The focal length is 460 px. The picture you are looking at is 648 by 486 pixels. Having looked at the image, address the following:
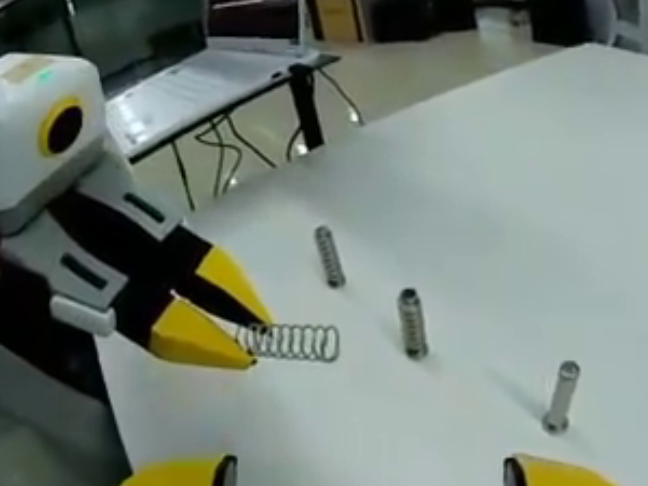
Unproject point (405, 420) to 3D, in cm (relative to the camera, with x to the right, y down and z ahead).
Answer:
(5.1, 11.4, 27.5)

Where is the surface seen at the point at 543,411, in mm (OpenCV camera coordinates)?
(137, 106, 251)

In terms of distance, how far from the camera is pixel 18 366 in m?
0.289

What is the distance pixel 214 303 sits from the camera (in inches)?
8.58

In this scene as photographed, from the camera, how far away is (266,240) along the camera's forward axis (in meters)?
0.492

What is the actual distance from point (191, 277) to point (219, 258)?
1.7 centimetres

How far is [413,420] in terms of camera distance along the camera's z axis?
274mm

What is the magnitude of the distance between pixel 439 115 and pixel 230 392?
1.754ft

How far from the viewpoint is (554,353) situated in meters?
0.284

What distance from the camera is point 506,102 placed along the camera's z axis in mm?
679

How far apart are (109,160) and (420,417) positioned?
241 mm

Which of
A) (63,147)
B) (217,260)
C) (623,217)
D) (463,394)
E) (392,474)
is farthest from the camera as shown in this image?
(623,217)

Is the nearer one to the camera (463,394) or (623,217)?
(463,394)

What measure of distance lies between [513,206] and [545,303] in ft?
0.479

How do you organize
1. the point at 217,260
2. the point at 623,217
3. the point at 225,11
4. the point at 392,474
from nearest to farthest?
the point at 217,260
the point at 392,474
the point at 623,217
the point at 225,11

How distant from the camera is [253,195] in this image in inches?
23.25

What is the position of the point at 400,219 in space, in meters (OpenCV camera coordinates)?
(0.079, -0.025, 0.466)

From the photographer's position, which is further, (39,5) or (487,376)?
(39,5)

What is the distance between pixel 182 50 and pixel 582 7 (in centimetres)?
468.7

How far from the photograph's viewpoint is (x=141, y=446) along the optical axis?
30.1cm

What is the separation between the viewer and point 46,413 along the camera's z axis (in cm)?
27.8

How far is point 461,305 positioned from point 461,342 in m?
0.038

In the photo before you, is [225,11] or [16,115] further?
[225,11]
